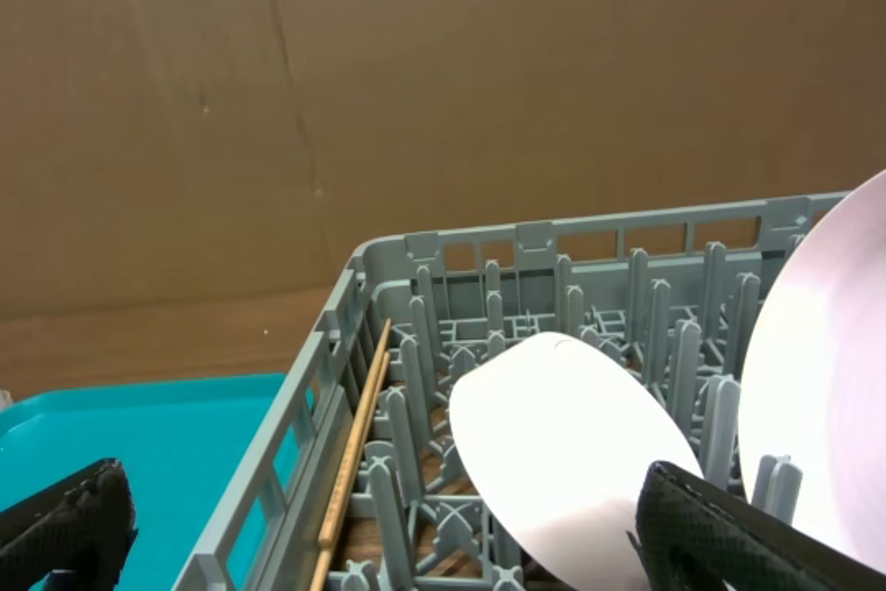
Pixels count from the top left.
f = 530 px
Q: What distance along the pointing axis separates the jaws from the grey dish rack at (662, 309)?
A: Something like 248 mm.
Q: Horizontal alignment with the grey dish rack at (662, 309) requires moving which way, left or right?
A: Hmm, right.
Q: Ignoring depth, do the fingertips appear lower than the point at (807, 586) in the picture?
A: No.
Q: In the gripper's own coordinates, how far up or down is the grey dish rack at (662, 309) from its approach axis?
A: You'd move 86 mm down.
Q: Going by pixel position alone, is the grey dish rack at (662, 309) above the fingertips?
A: Yes.
